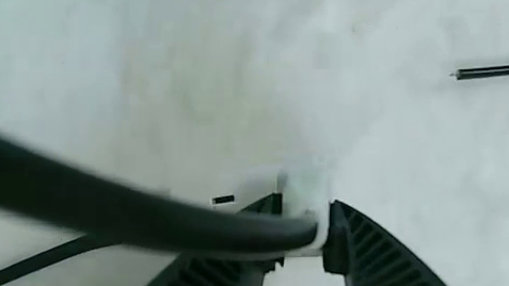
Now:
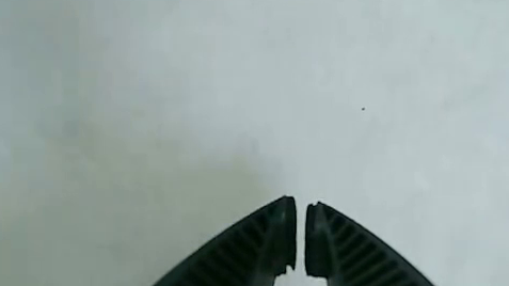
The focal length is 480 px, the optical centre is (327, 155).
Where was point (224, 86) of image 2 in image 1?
out of view
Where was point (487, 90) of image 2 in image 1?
out of view
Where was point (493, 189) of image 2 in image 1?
out of view
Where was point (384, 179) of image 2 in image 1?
out of view
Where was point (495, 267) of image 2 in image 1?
out of view
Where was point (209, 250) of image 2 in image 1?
on the gripper
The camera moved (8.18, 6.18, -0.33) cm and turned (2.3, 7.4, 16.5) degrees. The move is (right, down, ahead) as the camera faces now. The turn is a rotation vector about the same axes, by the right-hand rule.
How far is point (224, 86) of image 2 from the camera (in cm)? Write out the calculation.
Same point in image 1: out of view, so can't triangulate
Depth by eye ≈ 16.0 cm
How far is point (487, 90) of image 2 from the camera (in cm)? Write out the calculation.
Same point in image 1: out of view, so can't triangulate
Depth by eye ≈ 16.4 cm
